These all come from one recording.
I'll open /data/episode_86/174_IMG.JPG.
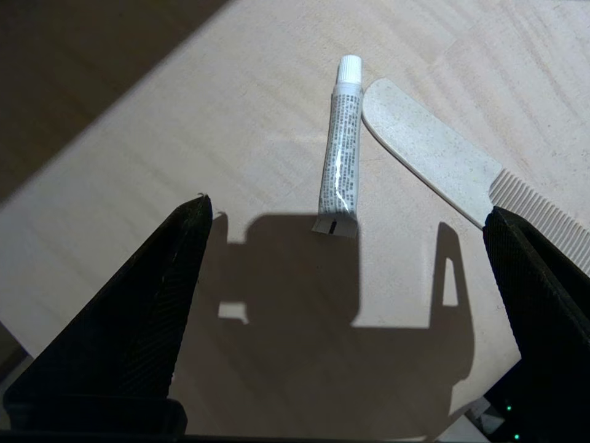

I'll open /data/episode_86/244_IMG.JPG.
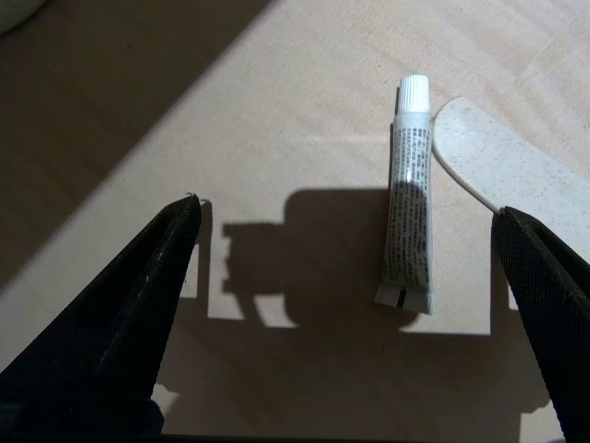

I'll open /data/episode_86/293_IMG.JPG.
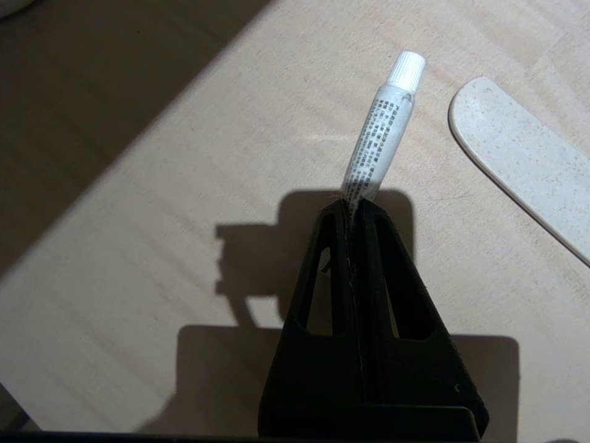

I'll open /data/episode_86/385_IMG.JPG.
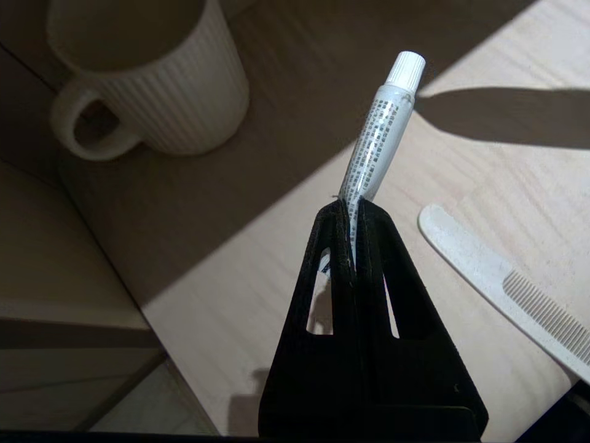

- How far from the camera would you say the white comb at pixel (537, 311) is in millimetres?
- Approximately 225 mm
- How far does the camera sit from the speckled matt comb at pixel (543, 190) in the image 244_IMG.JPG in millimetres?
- Approximately 118 mm
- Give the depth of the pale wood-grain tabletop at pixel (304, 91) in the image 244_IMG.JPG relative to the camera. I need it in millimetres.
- Approximately 129 mm
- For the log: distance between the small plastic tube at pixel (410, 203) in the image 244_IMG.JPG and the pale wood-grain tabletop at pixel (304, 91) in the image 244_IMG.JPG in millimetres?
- Approximately 50 mm
